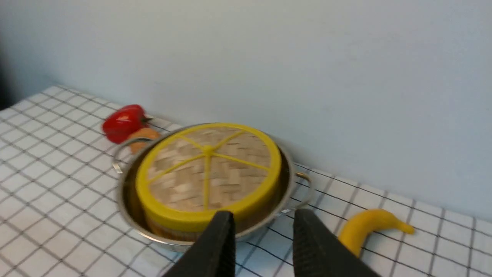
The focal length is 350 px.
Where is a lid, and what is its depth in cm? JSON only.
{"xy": [209, 170], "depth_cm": 51.3}
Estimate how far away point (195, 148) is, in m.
0.553
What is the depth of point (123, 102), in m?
0.856
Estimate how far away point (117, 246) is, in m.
0.533
